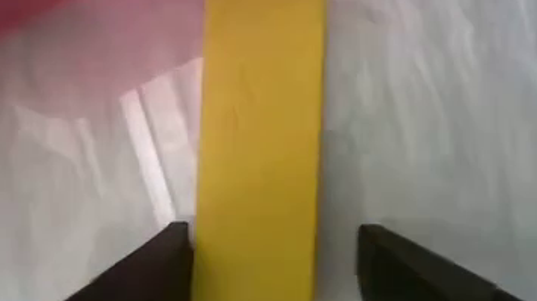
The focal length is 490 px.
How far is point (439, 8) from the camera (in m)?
0.109
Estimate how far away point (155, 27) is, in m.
0.119
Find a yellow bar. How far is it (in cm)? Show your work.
Position in the image: (257, 161)
Endpoints: (198, 161), (319, 166)
Size in pixels = sqrt((319 - 198)^2 + (166 - 161)^2) = 121 px
Actual size ≈ 2.5 cm
Distance from the camera = focal length * actual size / size in pixels = 490 * 2.5 / 121 = 10.1 cm
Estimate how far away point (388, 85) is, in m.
0.110
